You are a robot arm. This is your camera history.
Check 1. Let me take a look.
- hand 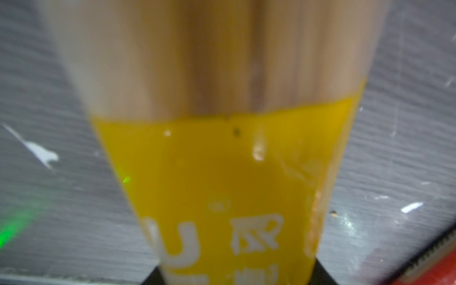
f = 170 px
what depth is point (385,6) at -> 4.8cm
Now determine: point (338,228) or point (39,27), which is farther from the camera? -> point (338,228)
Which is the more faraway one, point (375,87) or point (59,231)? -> point (59,231)
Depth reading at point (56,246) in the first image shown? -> 9.9cm
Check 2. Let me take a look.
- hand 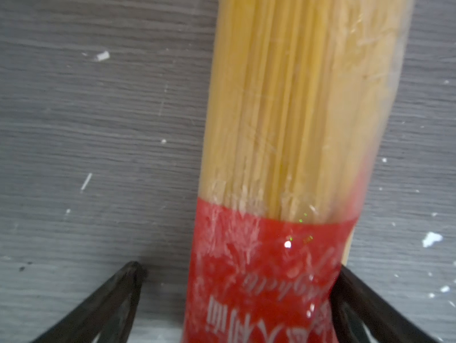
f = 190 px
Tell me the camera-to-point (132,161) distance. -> 8.7cm
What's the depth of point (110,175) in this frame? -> 8.7cm
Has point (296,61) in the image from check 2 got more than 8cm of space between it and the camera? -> no
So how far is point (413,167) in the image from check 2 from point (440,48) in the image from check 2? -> 5.4cm
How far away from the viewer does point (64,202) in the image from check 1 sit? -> 8.3cm
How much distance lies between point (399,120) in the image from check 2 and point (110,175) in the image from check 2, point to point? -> 13.8cm
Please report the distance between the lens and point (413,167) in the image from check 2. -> 9.3cm
